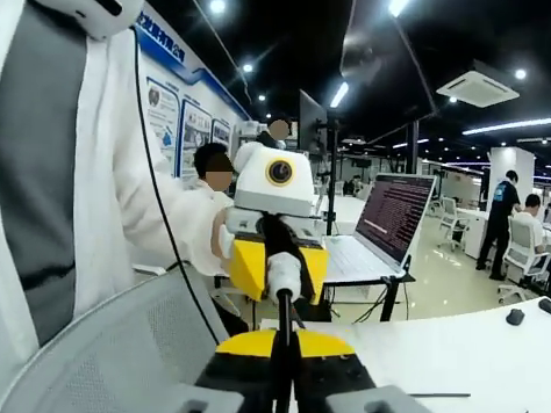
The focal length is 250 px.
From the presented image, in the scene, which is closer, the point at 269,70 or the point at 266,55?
the point at 266,55

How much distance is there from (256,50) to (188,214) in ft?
11.687

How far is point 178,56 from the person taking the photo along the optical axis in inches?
90.22

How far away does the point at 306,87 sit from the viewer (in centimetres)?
418.0

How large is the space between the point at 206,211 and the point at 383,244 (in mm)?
501

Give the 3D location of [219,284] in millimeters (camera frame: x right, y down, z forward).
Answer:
(-499, 678, 2028)

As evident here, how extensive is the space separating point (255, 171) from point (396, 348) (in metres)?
0.505

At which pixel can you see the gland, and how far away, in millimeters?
(283, 275), 128 millimeters

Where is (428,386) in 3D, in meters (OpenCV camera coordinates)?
(0.289, 0.342, 0.303)

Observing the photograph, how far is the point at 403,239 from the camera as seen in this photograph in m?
0.539

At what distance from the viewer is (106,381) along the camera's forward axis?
16.0 centimetres

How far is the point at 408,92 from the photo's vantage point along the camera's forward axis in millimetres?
407

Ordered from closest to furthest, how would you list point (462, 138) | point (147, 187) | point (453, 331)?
1. point (147, 187)
2. point (453, 331)
3. point (462, 138)

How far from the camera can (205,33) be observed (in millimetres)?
2445

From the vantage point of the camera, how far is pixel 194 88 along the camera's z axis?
108.54 inches

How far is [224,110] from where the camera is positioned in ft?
12.706

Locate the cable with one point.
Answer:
[285,310]

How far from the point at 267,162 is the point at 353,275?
40.8 centimetres

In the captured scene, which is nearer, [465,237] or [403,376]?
[403,376]
